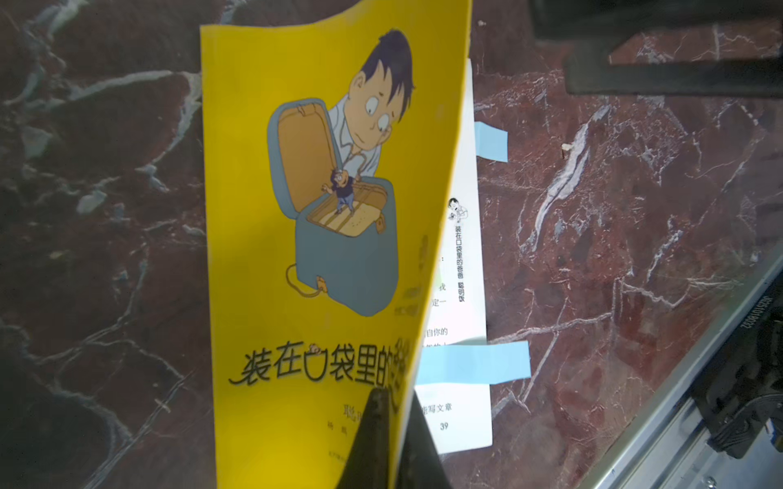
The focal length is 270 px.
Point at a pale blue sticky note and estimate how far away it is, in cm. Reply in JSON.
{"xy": [452, 364], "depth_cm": 16.8}
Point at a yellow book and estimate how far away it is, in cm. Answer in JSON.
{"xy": [332, 100], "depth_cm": 13.9}
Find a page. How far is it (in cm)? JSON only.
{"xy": [455, 404], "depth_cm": 17.5}
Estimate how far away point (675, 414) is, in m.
0.227
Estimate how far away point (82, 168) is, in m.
0.128
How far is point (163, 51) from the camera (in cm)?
13.7
